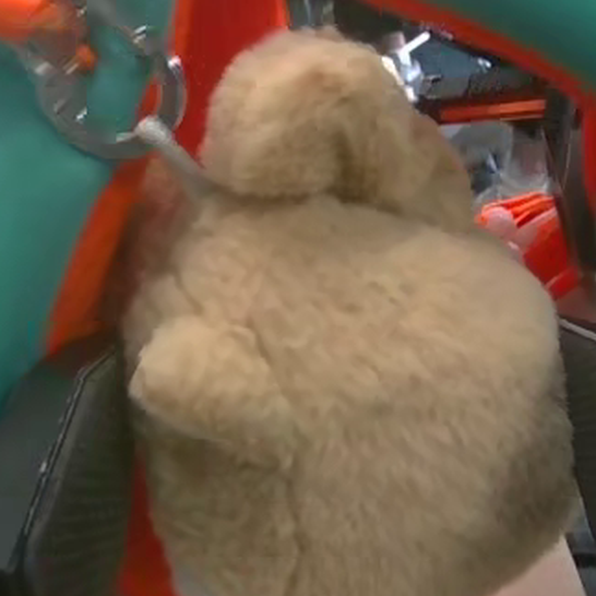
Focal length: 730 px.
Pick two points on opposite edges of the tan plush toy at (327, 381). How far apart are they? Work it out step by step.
Physical size ≈ 5.3 cm
Edge pixels: (126, 381), (563, 381)
Size in the image = 563 − 126 = 437 px
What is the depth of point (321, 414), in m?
0.077
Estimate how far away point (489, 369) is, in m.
0.084
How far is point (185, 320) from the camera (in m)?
0.078
